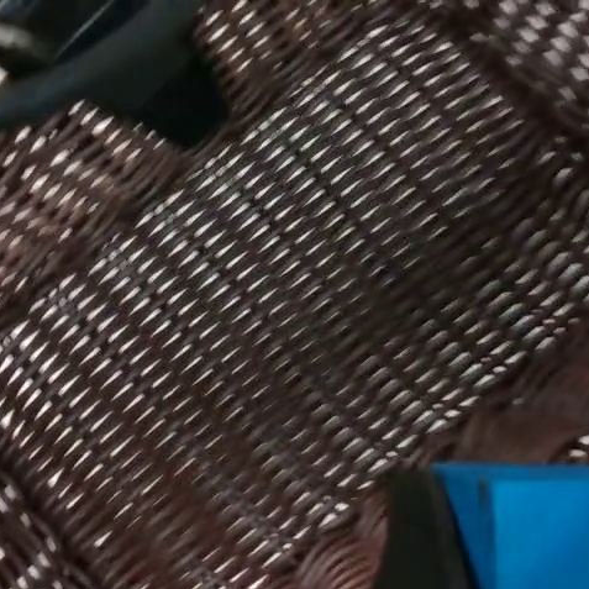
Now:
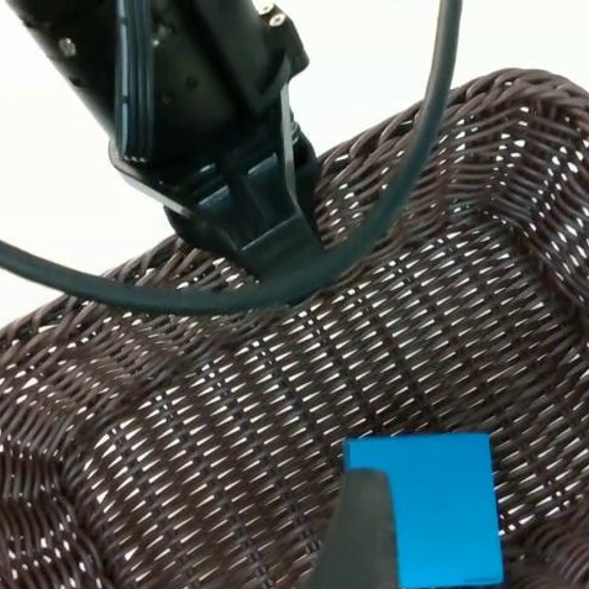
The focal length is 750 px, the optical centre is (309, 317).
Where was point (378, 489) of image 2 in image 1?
on the gripper
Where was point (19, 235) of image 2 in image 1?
out of view
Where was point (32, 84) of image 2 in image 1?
out of view
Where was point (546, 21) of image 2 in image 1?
out of view
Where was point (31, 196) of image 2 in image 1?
out of view
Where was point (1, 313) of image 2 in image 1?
out of view
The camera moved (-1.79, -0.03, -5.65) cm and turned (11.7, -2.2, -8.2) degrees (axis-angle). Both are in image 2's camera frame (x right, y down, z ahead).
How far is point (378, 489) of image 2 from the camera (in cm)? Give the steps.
Same point in image 1: it moves with the camera, so can't triangulate
Depth ≈ 10.7 cm
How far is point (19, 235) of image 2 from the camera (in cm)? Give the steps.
Same point in image 1: out of view, so can't triangulate
Depth ≈ 51.3 cm
